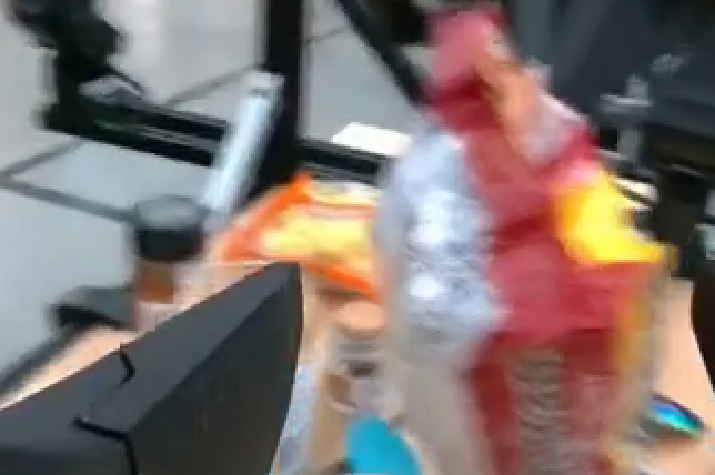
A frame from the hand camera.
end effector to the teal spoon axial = 21 centimeters.
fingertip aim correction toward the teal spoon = Left: 3 centimeters, down: 22 centimeters.
